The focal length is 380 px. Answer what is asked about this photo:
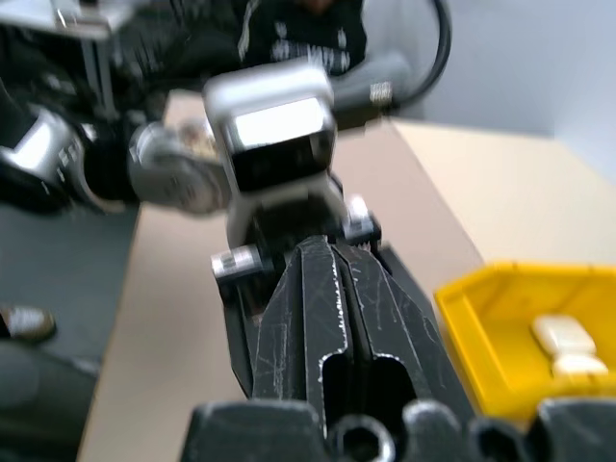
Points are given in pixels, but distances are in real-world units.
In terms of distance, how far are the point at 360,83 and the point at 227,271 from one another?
0.093 m

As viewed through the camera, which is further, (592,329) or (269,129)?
(592,329)

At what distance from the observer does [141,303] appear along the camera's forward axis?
12.47 inches

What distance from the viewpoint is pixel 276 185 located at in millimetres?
147

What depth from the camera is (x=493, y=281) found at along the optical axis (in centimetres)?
33.0

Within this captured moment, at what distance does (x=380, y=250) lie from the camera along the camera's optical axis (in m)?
0.178

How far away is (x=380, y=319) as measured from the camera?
6.5 cm

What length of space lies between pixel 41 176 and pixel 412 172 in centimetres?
47.2

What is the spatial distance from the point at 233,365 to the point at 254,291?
35 mm

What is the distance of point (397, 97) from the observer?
0.490ft

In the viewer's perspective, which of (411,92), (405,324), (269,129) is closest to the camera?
(405,324)

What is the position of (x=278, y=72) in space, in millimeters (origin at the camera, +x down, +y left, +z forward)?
(-55, 9, 132)

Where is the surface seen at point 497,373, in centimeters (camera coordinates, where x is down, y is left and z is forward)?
(10.7, -14.4, 28.0)

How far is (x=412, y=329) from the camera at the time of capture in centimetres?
6.4

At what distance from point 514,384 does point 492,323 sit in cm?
6.1

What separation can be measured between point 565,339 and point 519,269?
0.090 m

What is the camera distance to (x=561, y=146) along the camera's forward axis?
0.770 m

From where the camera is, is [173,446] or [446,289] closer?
[173,446]

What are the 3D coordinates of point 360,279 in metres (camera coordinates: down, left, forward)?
(0.009, -0.011, 0.073)

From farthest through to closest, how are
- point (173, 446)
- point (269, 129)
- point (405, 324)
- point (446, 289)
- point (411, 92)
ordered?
point (446, 289), point (173, 446), point (411, 92), point (269, 129), point (405, 324)

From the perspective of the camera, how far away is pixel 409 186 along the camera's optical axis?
0.544 m

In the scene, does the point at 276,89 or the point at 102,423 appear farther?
the point at 102,423

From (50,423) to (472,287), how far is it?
1.380ft
